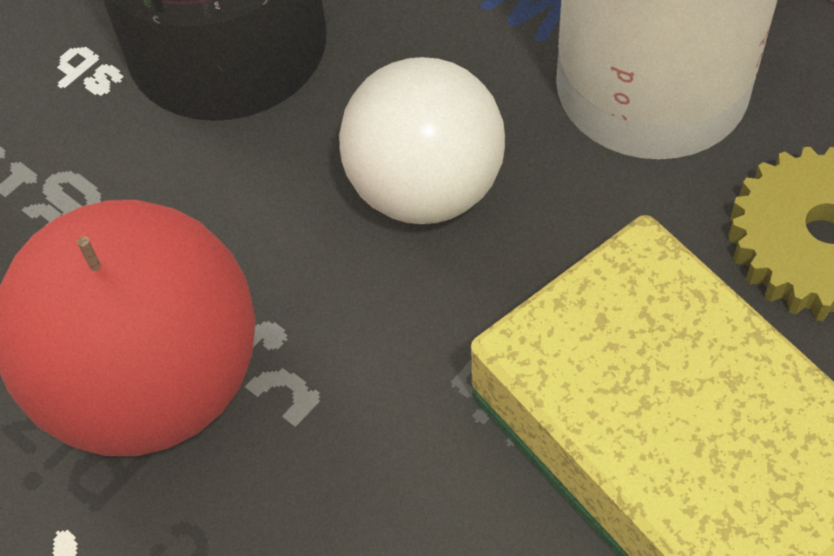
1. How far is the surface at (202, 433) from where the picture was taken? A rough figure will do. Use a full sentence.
The picture puts the surface at (202, 433) at a depth of 13 inches.
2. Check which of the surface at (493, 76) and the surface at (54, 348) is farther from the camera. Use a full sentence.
Comparing the surface at (54, 348) and the surface at (493, 76), the more distant object is the surface at (493, 76).
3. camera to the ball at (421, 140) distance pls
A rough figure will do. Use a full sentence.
Seen from the camera, the ball at (421, 140) lies at a depth of 12 inches.
